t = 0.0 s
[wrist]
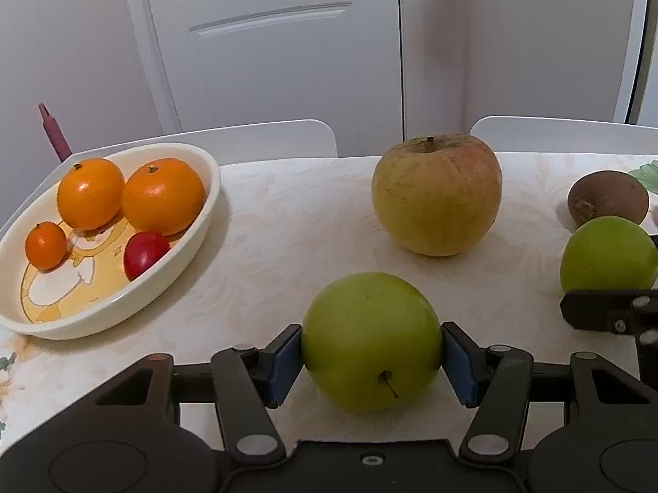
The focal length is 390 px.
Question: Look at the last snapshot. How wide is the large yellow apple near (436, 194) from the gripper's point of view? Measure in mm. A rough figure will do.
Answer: approx. 70 millimeters

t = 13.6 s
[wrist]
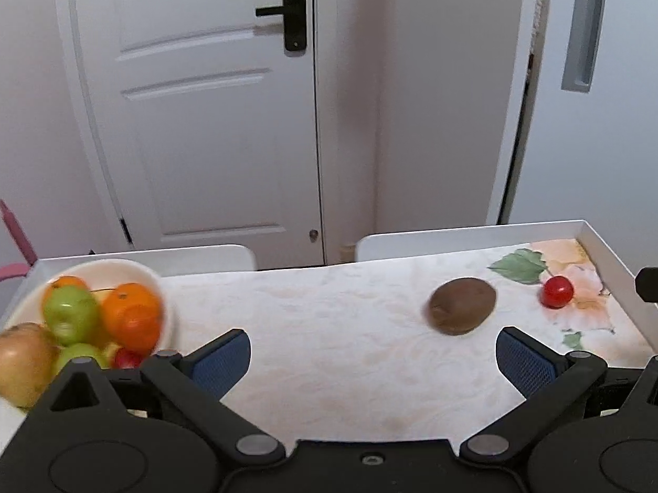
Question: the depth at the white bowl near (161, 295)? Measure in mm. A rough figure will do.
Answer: approx. 318 millimeters

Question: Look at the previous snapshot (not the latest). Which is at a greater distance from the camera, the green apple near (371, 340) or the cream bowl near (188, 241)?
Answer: the cream bowl

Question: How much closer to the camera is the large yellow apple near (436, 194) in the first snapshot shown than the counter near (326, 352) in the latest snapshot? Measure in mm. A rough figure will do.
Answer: 133 millimeters

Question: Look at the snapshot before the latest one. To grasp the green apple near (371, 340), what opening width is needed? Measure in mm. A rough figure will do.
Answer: approx. 49 millimeters

